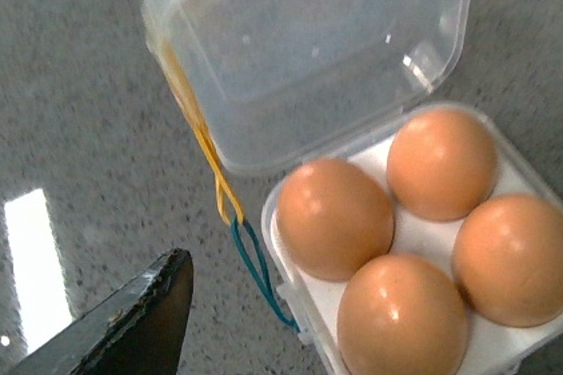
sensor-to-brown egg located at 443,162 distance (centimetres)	18.6
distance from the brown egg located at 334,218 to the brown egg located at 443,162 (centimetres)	4.3
